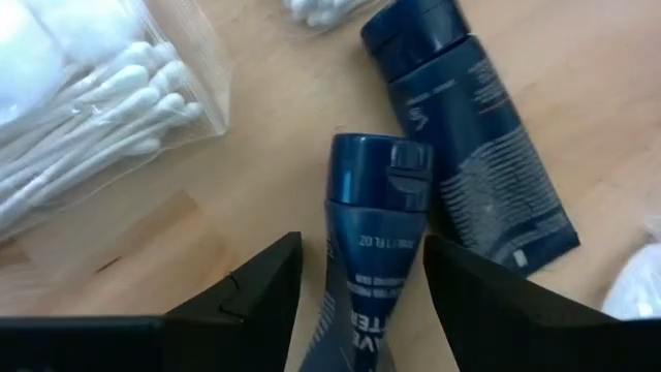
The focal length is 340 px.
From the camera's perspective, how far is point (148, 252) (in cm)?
10.4

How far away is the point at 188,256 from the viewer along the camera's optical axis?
106mm

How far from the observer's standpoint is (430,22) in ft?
0.303

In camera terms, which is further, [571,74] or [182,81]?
[571,74]

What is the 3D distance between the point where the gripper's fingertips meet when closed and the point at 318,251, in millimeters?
15

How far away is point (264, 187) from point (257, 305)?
0.051 metres

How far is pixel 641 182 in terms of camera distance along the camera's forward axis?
12.6 cm

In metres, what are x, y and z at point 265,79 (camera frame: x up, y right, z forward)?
(0.036, -0.022, 0.109)

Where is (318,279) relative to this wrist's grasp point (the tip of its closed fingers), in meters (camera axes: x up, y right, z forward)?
(-0.011, -0.015, 0.001)

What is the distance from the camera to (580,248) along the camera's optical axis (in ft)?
0.403

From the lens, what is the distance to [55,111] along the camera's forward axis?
0.273 feet

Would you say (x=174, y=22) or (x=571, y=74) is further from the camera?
(x=571, y=74)

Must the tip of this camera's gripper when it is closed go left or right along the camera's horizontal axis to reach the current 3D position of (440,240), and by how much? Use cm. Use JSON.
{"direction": "right", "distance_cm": 2.2}

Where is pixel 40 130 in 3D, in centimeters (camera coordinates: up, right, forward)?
(1.5, -7.4, 8.3)

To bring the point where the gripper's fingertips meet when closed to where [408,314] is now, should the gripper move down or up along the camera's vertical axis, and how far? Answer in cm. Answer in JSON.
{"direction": "down", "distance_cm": 2.4}

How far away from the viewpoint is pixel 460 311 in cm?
8.2

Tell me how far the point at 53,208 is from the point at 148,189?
2.7 centimetres

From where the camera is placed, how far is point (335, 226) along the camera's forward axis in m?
0.089

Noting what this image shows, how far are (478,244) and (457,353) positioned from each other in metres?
0.036

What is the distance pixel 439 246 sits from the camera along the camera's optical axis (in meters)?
0.096

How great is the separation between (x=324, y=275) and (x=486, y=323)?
5.3 cm

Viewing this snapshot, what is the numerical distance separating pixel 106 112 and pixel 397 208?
80 mm

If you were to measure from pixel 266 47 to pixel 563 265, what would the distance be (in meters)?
0.130

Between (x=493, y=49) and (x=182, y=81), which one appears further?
(x=493, y=49)

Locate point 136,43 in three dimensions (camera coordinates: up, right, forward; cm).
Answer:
(3.9, -5.3, 8.9)
